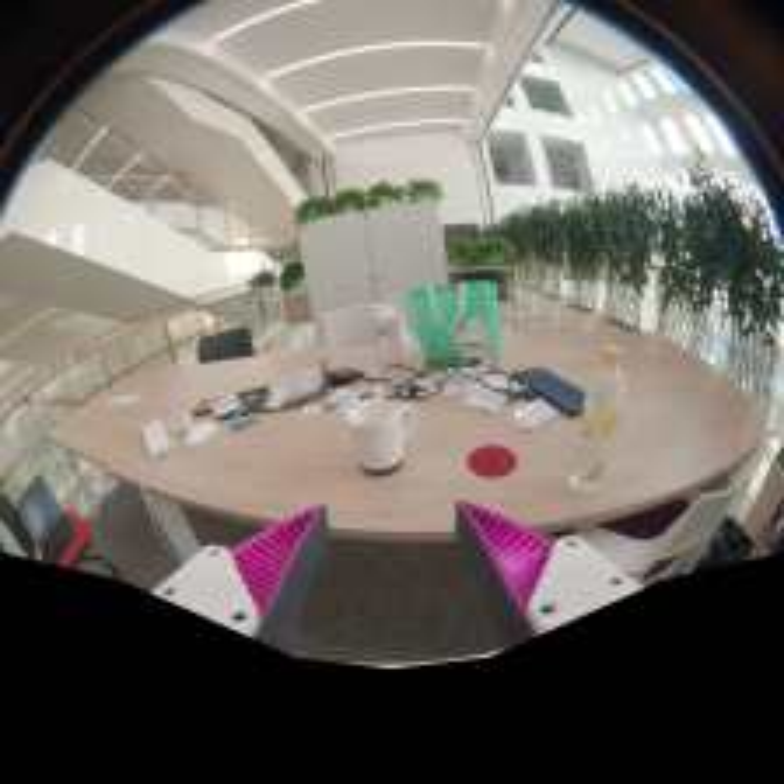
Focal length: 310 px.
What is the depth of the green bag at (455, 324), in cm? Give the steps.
True span ~ 26.1 cm
Edge pixels: (416, 329), (500, 320)
Span in the image = sqrt((500 - 416)**2 + (329 - 320)**2) = 84 px
Depth = focal length * true span / span in the image = 310 * 26.1 / 84 = 96.3 cm
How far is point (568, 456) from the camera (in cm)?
46.2
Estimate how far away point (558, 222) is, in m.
3.224
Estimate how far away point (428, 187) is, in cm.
278.2
